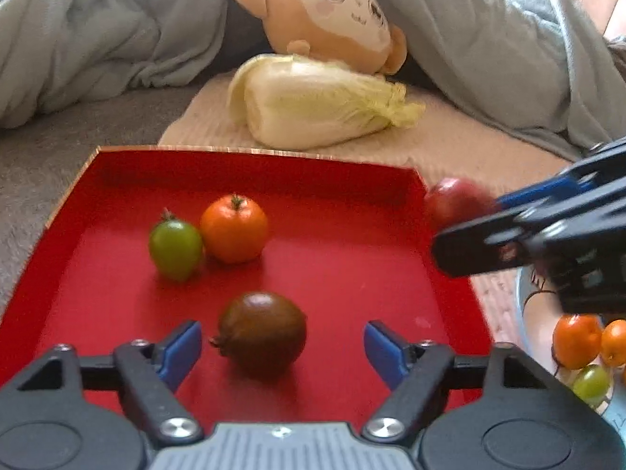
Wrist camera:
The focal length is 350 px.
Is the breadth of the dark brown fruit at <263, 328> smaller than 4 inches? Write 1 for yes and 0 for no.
1
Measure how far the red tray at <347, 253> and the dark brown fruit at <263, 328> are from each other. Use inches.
4 inches.
